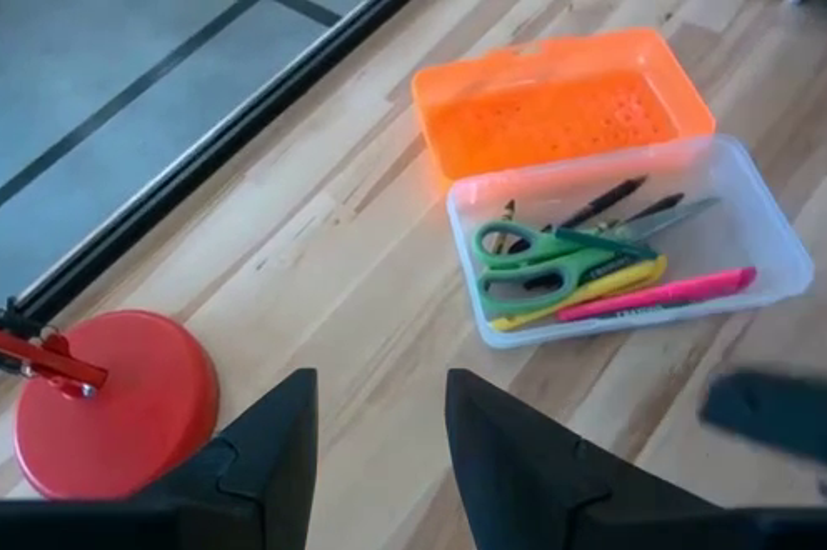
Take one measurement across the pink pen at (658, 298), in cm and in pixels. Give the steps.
True size ≈ 13.6 cm
Edge pixels: (560, 320), (754, 277)
Size in pixels = √((754 − 560)² + (320 − 277)²) = 199 px
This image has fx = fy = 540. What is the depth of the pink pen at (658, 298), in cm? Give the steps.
Distance = focal length × true size / size in pixels = 540 × 13.6 / 199 = 36.9 cm
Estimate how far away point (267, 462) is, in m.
0.068
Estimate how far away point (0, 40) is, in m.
2.199
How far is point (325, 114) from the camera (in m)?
0.517
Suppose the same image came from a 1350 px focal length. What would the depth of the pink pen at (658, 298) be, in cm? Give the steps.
Distance = focal length × true size / size in pixels = 1350 × 13.6 / 199 = 92.3 cm
